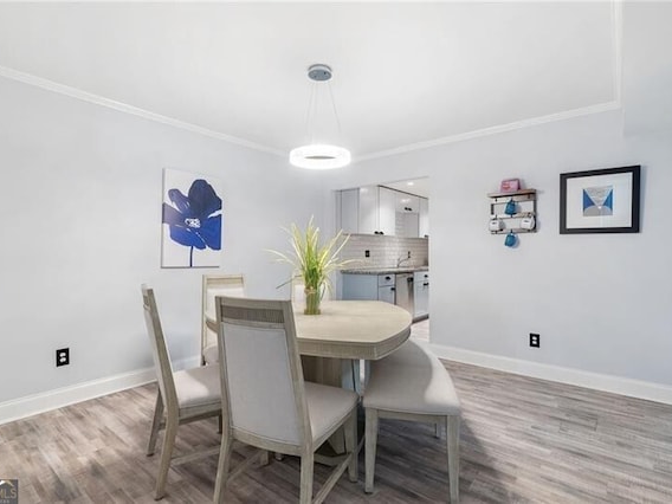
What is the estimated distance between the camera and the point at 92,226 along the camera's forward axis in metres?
2.82

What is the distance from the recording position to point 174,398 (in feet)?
5.54

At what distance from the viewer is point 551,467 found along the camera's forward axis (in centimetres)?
197

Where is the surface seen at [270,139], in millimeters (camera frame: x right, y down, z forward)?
(-719, -1231, 3919)

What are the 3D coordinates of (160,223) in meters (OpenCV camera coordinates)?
(-1.60, -0.27, 3.25)

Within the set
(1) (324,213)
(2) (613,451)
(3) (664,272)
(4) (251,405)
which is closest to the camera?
(4) (251,405)

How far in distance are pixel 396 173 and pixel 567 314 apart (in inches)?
87.9

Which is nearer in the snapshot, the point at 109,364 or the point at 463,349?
the point at 109,364

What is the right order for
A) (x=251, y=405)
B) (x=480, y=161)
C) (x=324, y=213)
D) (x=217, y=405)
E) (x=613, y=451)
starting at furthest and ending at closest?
(x=324, y=213) → (x=480, y=161) → (x=613, y=451) → (x=217, y=405) → (x=251, y=405)

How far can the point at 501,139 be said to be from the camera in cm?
359

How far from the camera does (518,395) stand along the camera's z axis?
9.68 ft

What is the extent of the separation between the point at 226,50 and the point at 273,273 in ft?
8.56

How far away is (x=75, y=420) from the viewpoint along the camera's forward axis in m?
2.43

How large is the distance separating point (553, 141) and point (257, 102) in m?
2.63

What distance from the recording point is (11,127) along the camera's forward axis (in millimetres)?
2423

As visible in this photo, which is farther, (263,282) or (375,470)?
(263,282)

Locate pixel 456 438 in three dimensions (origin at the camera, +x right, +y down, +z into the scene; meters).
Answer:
(0.54, 0.85, 1.67)

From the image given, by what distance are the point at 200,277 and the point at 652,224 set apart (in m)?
3.87

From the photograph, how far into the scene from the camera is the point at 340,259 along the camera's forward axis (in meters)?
5.20

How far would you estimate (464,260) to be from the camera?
382cm

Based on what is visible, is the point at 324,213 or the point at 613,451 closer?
the point at 613,451

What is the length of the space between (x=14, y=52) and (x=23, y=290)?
1557 mm

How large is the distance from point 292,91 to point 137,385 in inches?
109
